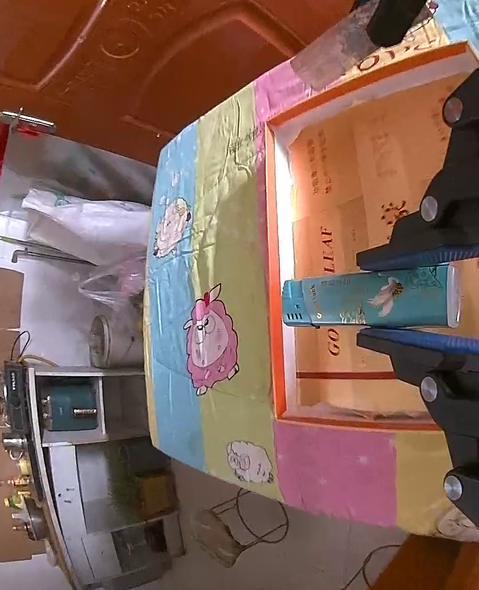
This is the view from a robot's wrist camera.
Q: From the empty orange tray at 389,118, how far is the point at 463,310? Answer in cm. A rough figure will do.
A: 18 cm
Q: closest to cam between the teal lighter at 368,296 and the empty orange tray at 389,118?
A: the teal lighter
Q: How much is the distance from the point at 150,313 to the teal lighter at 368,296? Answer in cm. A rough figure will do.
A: 45 cm
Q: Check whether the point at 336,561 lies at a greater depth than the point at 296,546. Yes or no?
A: no
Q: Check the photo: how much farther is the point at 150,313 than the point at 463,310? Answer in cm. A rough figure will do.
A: 33 cm
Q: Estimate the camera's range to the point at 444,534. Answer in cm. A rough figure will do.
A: 17 cm
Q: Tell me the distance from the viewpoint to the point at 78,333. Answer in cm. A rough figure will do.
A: 178 cm
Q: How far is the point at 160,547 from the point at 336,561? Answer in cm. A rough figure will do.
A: 114 cm
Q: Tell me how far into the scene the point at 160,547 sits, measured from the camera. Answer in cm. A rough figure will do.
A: 146 cm
